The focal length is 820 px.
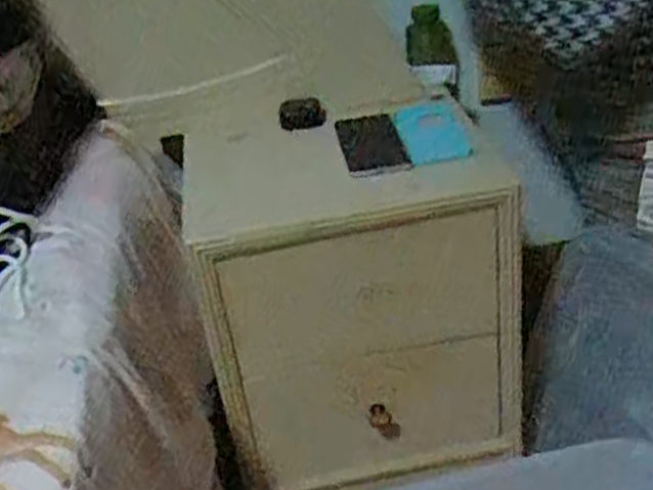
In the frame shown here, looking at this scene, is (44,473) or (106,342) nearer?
(44,473)

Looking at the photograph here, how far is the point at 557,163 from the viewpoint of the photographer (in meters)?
1.211

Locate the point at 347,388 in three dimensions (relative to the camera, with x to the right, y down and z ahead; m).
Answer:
(0.026, 0.177, 1.013)

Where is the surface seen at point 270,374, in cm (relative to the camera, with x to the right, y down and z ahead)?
(-6.7, 15.5, 98.1)

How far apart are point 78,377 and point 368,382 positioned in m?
0.426

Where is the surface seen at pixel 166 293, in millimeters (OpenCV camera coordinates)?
(-176, 53, 908)

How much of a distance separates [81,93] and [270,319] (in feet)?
1.188

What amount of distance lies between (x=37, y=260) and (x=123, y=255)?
0.106 meters

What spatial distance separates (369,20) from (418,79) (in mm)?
129

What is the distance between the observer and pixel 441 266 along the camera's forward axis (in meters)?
0.893

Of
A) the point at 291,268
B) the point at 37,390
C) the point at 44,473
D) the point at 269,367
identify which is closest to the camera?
the point at 44,473

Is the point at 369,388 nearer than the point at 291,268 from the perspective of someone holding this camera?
No

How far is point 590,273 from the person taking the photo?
0.785 m

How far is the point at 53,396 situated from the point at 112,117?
498mm

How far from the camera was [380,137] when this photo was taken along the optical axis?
95.7 cm

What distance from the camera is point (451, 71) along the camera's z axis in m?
1.011

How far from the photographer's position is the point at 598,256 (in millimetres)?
765

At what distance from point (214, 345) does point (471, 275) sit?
0.303m

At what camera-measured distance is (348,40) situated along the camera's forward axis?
97.0cm

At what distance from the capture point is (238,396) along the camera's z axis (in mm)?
994

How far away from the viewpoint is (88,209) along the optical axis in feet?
2.855

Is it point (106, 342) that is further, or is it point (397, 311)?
point (397, 311)

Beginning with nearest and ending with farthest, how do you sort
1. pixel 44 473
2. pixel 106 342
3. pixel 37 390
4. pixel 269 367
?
pixel 44 473 → pixel 37 390 → pixel 106 342 → pixel 269 367
